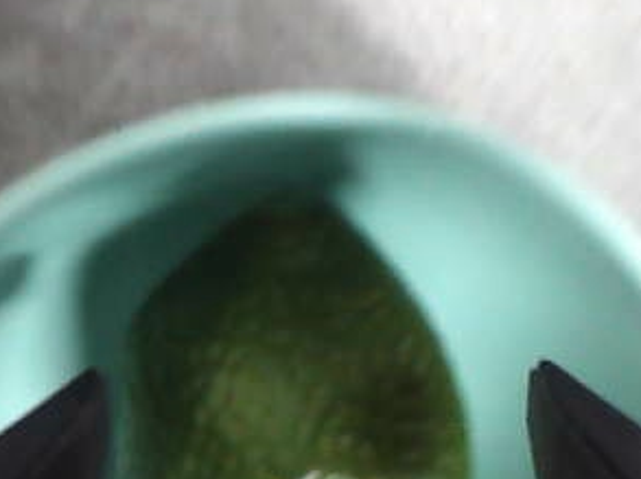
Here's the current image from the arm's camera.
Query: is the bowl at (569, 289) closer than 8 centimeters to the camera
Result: no
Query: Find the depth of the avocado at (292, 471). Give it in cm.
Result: About 12.3 centimeters from the camera.
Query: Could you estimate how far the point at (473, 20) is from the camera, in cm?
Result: The depth is 18.1 centimeters.
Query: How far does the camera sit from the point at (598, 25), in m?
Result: Depth: 0.186 meters.
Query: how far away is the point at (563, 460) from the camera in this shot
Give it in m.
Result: Looks like 0.108 meters.
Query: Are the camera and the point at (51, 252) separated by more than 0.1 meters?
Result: yes
